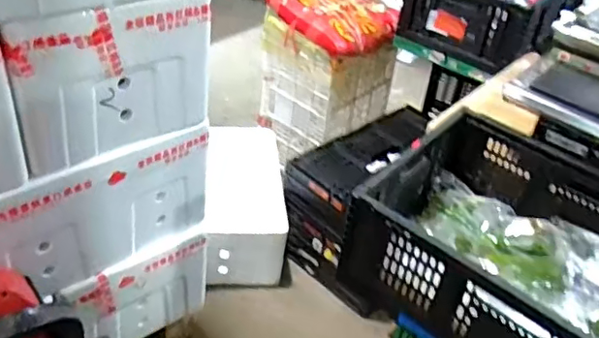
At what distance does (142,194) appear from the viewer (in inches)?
44.34

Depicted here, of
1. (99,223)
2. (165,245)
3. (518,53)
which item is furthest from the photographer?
(518,53)

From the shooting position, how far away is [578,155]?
1.05 m

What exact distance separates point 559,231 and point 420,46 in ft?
2.64

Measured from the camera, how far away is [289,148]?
1.96 metres

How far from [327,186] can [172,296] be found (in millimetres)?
488

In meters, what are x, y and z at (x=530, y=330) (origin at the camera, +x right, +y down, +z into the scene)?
(0.325, 0.227, 0.809)

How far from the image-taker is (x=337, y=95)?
1757 millimetres

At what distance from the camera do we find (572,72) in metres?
1.13

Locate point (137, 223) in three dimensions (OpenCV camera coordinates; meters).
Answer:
(-0.326, 0.109, 1.151)

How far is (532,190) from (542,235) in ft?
0.32

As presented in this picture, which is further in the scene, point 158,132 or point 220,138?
point 220,138

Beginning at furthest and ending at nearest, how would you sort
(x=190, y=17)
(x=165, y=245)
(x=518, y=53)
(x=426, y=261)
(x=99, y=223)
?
1. (x=518, y=53)
2. (x=165, y=245)
3. (x=99, y=223)
4. (x=190, y=17)
5. (x=426, y=261)

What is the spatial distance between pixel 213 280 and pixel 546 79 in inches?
38.63

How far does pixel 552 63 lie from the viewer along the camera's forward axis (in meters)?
1.15

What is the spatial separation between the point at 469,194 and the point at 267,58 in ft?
2.93

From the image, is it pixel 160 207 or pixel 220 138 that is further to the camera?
pixel 220 138

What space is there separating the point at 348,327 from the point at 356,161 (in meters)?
0.46

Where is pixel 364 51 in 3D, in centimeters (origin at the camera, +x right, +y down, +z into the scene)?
(19.6, -35.2, 171.0)

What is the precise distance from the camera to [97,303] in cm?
118.2

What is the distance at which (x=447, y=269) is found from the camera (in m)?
0.87

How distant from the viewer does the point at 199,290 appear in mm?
1389
